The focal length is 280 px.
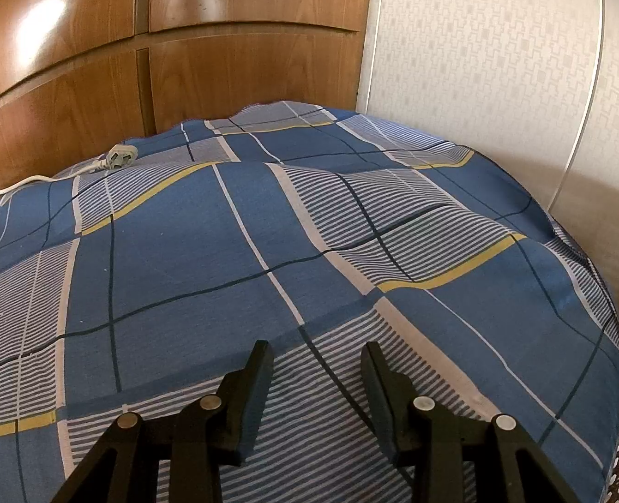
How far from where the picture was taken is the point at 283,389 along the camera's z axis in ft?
0.352

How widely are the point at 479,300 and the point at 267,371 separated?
128 mm

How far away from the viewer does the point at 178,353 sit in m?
0.116

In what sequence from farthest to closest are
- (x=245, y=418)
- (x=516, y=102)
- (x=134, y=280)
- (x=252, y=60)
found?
(x=252, y=60) > (x=516, y=102) > (x=134, y=280) > (x=245, y=418)

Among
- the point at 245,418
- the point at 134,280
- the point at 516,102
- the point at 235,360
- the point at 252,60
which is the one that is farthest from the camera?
the point at 252,60

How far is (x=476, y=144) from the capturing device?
0.344 m

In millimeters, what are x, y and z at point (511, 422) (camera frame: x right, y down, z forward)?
(59, 49, 55)

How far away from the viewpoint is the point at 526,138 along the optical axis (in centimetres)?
26.8

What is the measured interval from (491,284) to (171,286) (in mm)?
196

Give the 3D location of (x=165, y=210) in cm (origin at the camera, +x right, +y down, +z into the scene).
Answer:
(-10.6, -3.2, 18.9)

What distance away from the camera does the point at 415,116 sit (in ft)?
1.392

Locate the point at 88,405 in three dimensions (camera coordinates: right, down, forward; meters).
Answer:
(-0.102, 0.067, 0.086)

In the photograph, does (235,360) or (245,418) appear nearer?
(245,418)

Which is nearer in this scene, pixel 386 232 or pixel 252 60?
pixel 386 232

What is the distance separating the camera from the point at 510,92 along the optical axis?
0.263 meters

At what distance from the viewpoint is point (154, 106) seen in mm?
342

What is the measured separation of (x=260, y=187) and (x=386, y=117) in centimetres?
39.6

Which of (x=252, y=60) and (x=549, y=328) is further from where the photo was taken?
(x=252, y=60)

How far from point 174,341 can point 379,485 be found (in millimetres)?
110

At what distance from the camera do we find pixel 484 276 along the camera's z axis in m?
0.160

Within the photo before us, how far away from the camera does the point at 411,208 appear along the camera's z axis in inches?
7.22

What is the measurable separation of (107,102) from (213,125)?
0.177m

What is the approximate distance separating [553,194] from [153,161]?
1.597 ft
